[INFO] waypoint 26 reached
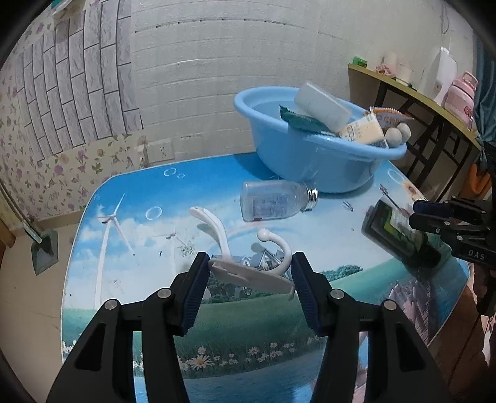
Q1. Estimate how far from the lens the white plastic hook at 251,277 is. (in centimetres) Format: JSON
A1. {"answer_cm": 10.9}

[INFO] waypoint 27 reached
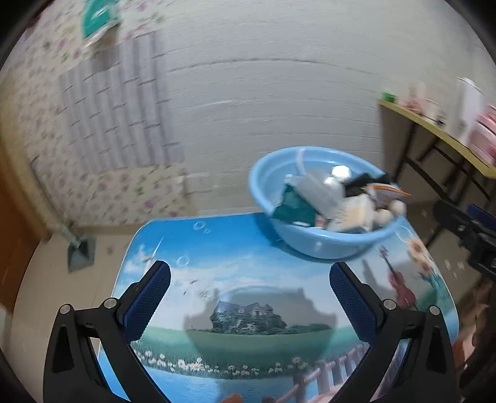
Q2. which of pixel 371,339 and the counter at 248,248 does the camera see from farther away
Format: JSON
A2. {"answer": "counter at 248,248"}

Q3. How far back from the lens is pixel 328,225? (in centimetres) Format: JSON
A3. {"answer_cm": 23.0}

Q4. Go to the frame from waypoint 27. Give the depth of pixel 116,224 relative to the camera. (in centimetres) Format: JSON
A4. {"answer_cm": 100.4}

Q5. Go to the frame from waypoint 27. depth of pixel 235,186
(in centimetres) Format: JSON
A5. {"answer_cm": 89.0}

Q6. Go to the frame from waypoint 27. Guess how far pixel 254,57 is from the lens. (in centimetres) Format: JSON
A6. {"answer_cm": 51.8}

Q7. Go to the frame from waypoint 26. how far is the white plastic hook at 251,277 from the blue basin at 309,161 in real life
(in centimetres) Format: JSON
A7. {"answer_cm": 13.6}

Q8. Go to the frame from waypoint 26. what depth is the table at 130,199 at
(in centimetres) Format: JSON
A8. {"answer_cm": 22.0}

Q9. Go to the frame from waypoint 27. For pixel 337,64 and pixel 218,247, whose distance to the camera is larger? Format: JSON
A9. {"answer": "pixel 337,64"}

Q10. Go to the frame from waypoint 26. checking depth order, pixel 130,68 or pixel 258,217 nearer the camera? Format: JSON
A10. {"answer": "pixel 258,217"}

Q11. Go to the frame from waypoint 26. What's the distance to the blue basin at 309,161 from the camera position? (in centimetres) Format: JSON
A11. {"answer_cm": 18.9}

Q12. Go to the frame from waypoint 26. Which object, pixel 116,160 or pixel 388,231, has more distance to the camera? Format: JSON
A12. {"answer": "pixel 116,160"}

